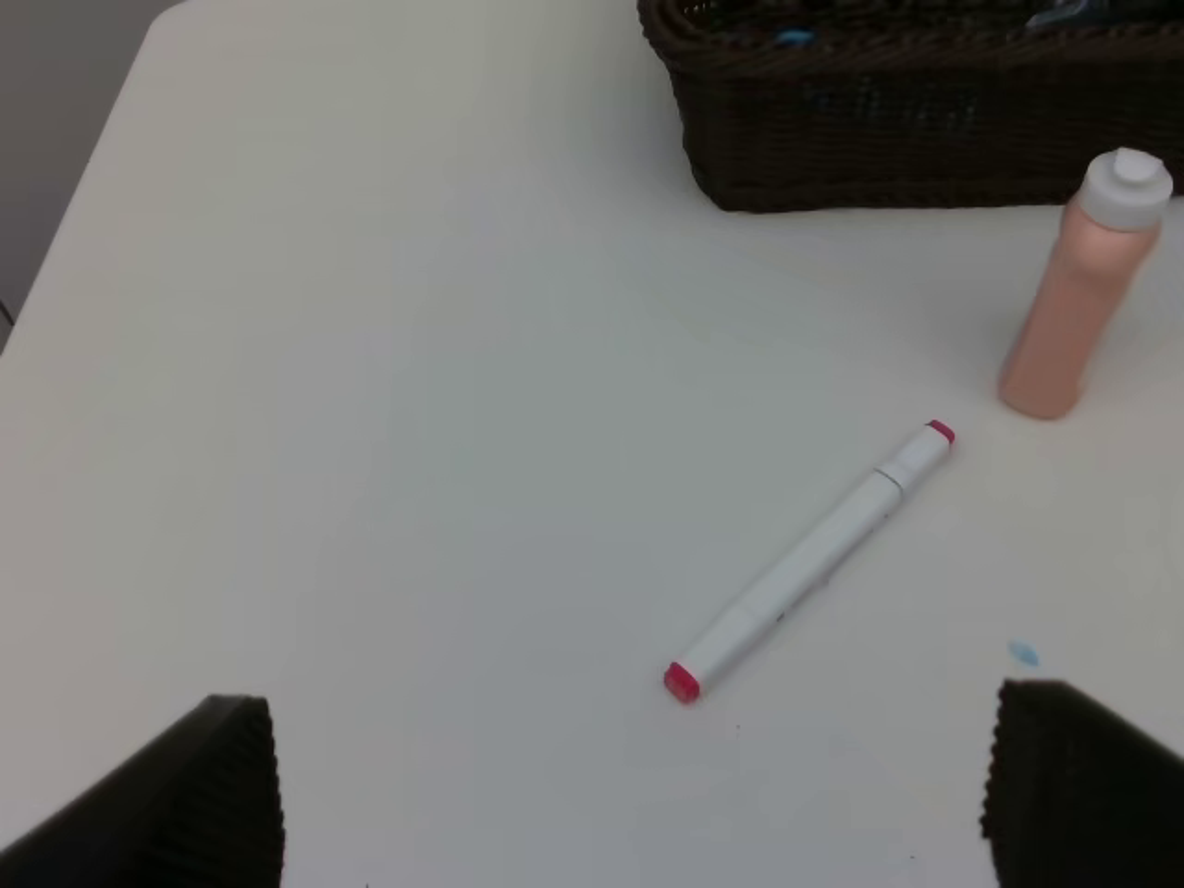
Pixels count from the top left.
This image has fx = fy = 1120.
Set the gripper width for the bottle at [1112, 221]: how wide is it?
The bottle at [1112, 221]: about 2.9cm.
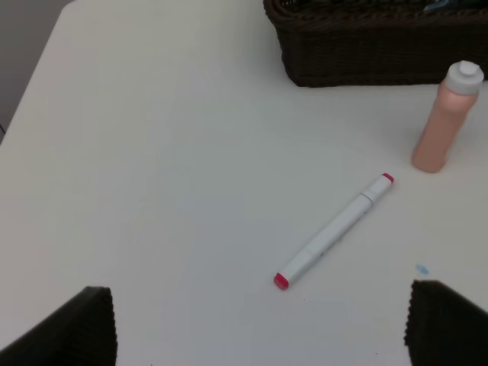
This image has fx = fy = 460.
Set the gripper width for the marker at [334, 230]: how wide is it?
The marker at [334, 230]: about 1.5cm.
